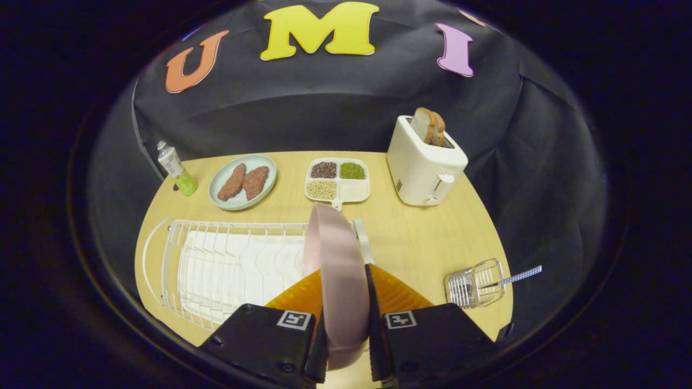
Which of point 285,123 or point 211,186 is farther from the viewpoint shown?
point 285,123

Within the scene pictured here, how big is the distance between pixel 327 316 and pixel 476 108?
857 mm

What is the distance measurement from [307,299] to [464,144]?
0.880 m

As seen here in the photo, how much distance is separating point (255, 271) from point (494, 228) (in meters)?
0.646

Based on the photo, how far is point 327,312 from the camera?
71 millimetres

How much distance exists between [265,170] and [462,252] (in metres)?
0.590

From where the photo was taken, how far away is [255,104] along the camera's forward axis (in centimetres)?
43.3

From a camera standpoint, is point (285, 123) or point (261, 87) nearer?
point (261, 87)

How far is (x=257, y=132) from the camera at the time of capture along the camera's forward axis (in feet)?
1.728

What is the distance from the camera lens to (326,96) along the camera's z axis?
46.4cm

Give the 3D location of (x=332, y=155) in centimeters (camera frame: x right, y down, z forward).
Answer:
(-6.3, -16.6, 56.3)

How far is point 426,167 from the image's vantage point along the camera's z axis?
32.6cm

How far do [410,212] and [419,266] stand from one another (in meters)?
0.159

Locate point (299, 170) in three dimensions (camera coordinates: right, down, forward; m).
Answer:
(-0.153, -0.097, 0.499)

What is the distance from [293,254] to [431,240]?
30.7 centimetres

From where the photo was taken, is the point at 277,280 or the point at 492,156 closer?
the point at 277,280

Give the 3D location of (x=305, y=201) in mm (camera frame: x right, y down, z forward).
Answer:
(-112, 9, 421)

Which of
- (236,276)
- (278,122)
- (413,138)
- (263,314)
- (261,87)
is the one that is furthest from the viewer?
(278,122)

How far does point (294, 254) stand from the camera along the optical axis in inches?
12.24

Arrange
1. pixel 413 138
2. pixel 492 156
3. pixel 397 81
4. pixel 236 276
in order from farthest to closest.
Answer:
pixel 492 156
pixel 397 81
pixel 413 138
pixel 236 276

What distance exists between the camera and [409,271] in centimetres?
31.4

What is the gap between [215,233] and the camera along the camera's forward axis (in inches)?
11.88

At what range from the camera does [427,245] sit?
35.8 centimetres
